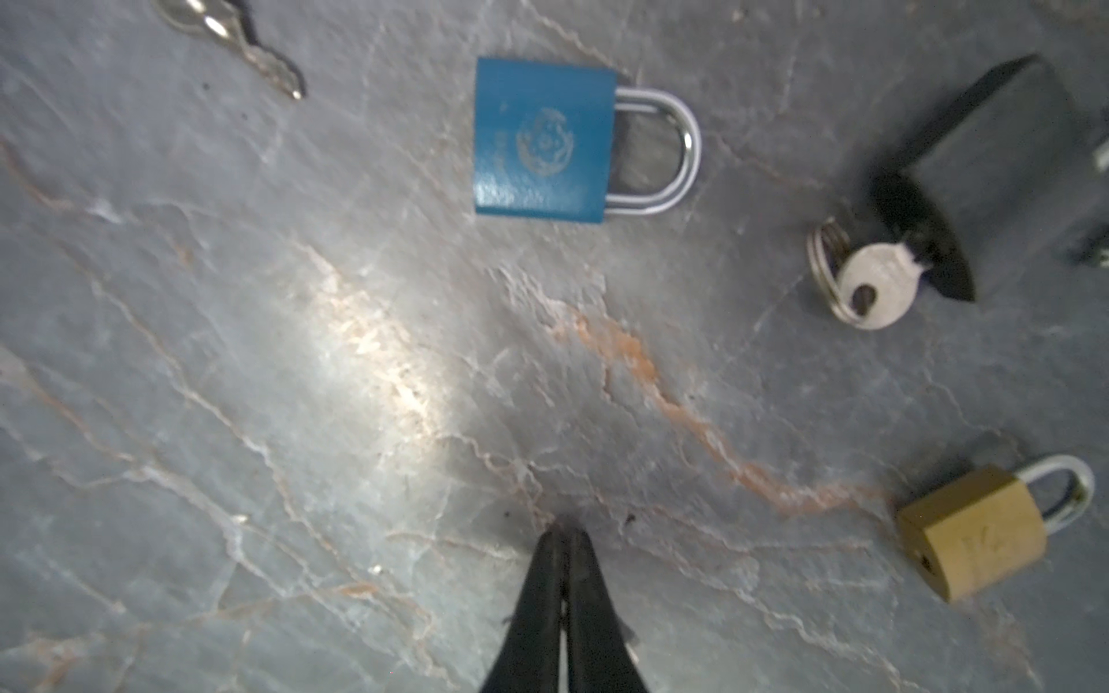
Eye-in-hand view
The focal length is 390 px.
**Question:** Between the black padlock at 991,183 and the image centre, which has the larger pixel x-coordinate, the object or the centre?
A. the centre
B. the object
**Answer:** B

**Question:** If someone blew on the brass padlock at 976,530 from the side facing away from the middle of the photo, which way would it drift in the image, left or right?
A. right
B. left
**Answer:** B

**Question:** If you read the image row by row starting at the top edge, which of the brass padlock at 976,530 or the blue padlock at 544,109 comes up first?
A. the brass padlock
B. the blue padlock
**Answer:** B

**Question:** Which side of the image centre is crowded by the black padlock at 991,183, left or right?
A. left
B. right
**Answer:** B

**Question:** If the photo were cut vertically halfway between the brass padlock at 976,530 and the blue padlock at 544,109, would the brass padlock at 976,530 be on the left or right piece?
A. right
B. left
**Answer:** A

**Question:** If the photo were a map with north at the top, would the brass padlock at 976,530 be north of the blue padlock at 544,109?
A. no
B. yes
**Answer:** A

